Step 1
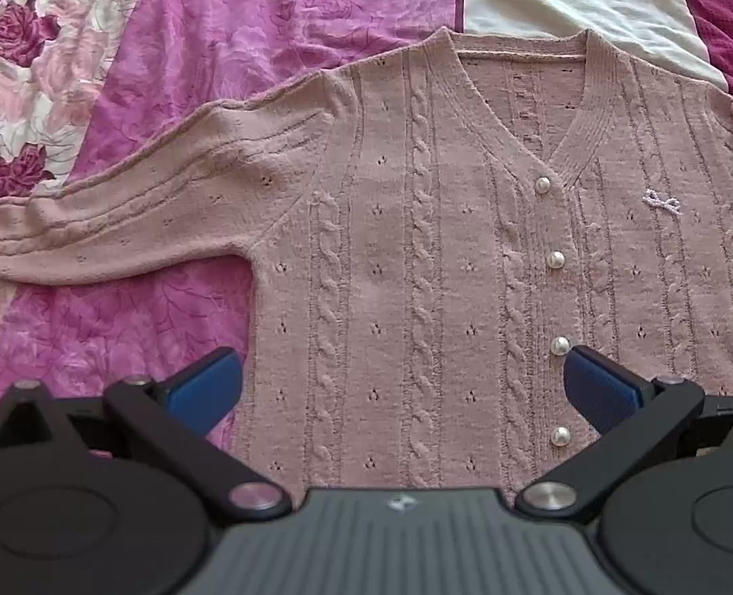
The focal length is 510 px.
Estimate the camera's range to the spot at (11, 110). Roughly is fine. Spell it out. Fifty centimetres.
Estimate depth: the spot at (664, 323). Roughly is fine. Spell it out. Thirty-five centimetres.
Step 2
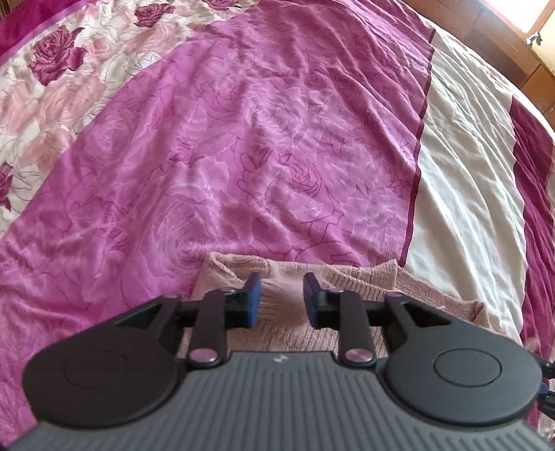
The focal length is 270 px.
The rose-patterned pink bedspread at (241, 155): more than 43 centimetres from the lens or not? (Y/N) N.
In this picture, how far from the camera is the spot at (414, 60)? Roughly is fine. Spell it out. Forty-two centimetres.
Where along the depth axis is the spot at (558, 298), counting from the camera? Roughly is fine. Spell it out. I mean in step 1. Thirty-seven centimetres.
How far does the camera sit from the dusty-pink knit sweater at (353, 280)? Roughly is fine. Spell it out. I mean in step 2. Twenty-five centimetres.
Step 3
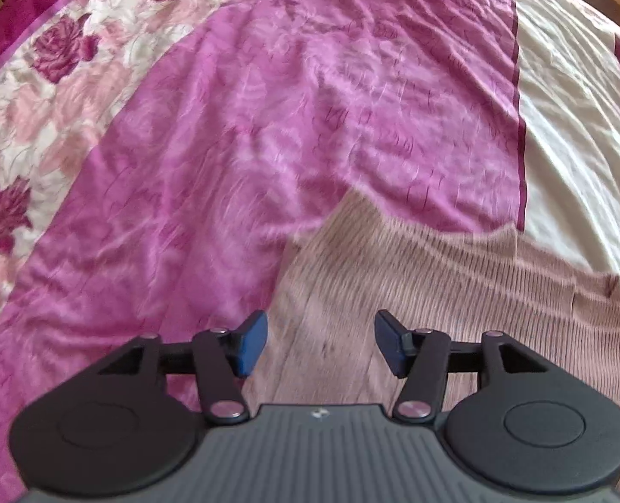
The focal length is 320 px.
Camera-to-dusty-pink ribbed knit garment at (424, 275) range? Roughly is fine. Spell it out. Twenty-three centimetres.
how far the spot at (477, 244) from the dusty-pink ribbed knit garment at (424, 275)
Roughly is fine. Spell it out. Six centimetres.
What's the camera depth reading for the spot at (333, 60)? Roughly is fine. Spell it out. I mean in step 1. Forty-seven centimetres.
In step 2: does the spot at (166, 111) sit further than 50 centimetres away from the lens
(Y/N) N.
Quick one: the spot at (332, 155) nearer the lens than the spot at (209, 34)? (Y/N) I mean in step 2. Y.
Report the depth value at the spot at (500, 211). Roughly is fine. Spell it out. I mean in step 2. Thirty-four centimetres.
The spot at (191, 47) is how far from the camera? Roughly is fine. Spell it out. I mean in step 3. Thirty centimetres.
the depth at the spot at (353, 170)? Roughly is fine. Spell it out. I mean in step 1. Forty-four centimetres.
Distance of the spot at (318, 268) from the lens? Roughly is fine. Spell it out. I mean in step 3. Twenty-one centimetres.
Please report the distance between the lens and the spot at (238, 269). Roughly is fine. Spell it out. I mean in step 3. Twenty-three centimetres.
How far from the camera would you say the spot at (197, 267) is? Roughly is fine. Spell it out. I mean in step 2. Twenty-four centimetres.
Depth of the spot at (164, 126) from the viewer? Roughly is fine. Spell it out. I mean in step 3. Twenty-seven centimetres.
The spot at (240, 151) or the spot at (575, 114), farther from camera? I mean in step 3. The spot at (575, 114).
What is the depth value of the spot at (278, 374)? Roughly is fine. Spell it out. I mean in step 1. Thirty-eight centimetres.
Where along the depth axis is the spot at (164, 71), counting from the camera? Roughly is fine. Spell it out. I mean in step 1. Forty-nine centimetres.
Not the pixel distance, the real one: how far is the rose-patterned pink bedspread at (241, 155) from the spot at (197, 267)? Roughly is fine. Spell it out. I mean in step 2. Thirteen centimetres.
